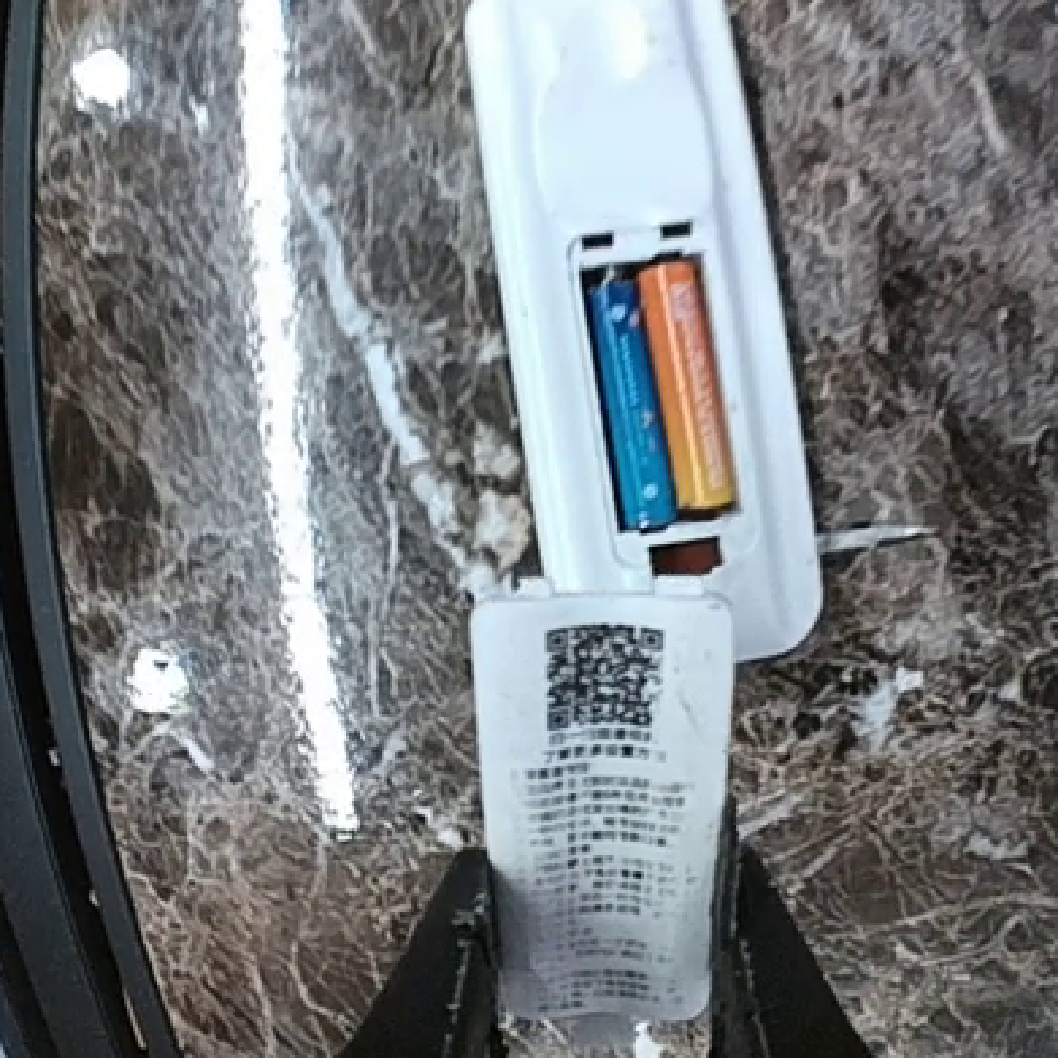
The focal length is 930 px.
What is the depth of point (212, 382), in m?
0.174
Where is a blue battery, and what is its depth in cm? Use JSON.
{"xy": [615, 307], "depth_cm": 15.6}
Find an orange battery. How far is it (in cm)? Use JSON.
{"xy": [688, 385], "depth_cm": 15.7}
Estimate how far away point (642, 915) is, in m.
0.086
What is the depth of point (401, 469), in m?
0.175
